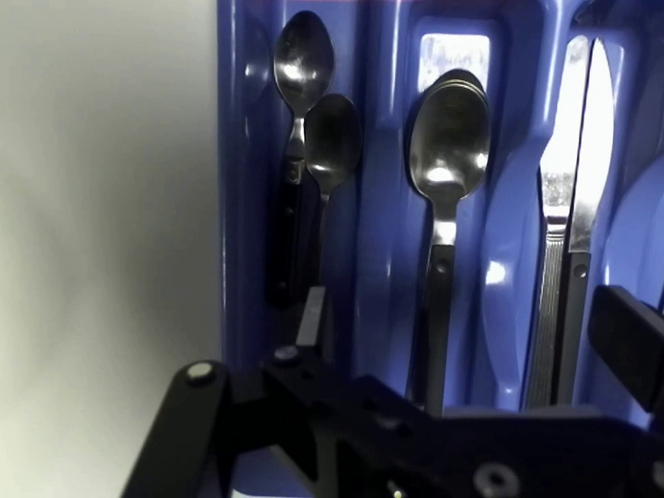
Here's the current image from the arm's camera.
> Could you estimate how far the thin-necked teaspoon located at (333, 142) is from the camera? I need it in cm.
23.6
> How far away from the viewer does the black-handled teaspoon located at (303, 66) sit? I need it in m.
0.231
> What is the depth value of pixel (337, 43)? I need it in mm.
230
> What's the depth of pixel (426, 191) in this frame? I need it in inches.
9.4
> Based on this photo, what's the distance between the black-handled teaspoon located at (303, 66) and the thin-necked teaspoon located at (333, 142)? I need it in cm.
3.8
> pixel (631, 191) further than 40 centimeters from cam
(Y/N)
N
